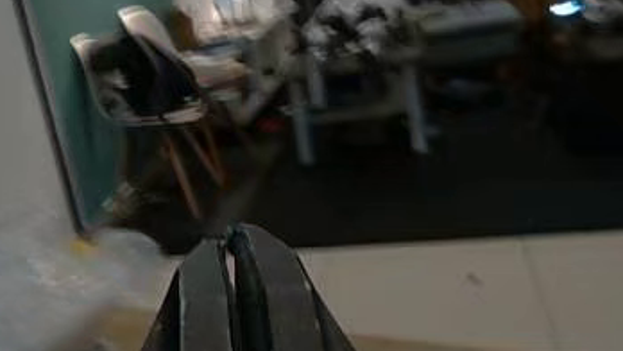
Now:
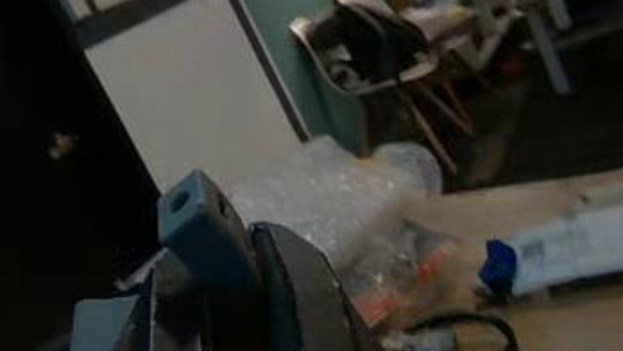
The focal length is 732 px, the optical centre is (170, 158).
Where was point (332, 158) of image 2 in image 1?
[47, 239]
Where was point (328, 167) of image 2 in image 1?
[39, 251]
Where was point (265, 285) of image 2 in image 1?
on the gripper
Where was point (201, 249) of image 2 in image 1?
moved
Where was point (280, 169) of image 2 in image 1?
out of view
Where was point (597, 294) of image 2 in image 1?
out of view
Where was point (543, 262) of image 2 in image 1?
out of view
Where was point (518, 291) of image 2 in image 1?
out of view
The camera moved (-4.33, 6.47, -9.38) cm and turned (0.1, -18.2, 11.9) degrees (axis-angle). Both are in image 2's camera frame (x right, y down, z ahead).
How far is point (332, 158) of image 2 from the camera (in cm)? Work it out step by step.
In image 1: (47, 239)
Lens distortion: small
With the camera's turn undone = (47, 239) rotated by (-0.1, 18.2, -11.9) degrees = (299, 240)
Parallax in y = 240 - 158 = 82 px
Pixels from centre = 240 - 158 = 82 px
Depth = (focal length * move down - pixels from centre * move ahead) / parallax = (732 * 6.47 - 82 * (-9.38)) / 82 = (4736.04 - (-769.16)) / 82 = 5505.2 / 82 = 67.1 cm
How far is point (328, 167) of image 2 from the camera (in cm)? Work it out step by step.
In image 1: (39, 251)
Lens distortion: small
With the camera's turn undone = (39, 251) rotated by (-0.1, 18.2, -11.9) degrees = (294, 253)
Parallax in y = 253 - 167 = 86 px
Pixels from centre = 253 - 158 = 95 px
Depth = (focal length * move down - pixels from centre * move ahead) / parallax = (732 * 6.47 - 95 * (-9.38)) / 86 = (4736.04 - (-891.1)) / 86 = 5627.14 / 86 = 65.4 cm
